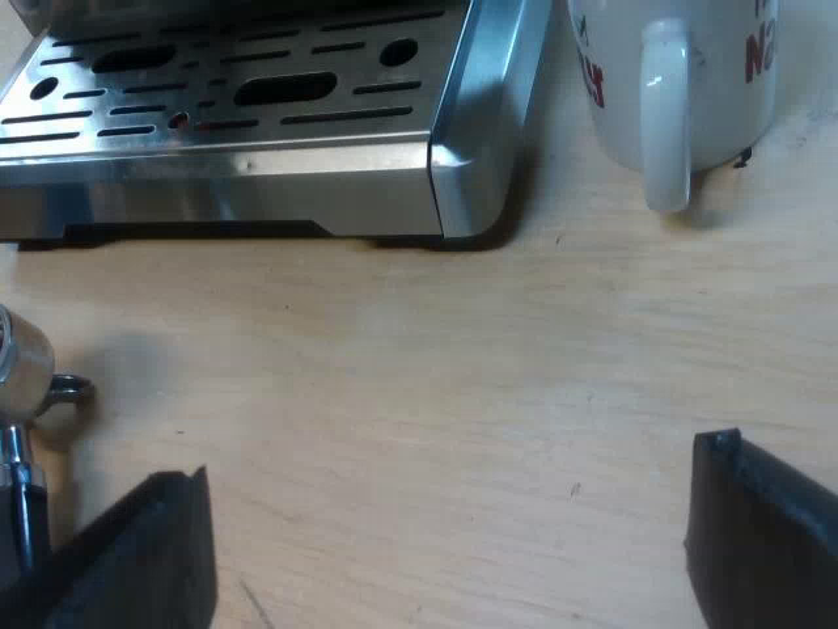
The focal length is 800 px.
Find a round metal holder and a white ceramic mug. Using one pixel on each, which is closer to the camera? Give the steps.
Round metal holder: at (21, 362), depth ≈ 34.0 cm
White ceramic mug: at (668, 79), depth ≈ 28.6 cm
Depths: 28.6 < 34.0
Closer to the camera: white ceramic mug
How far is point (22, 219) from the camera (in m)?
0.44
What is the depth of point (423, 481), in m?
0.31
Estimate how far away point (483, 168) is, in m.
0.34
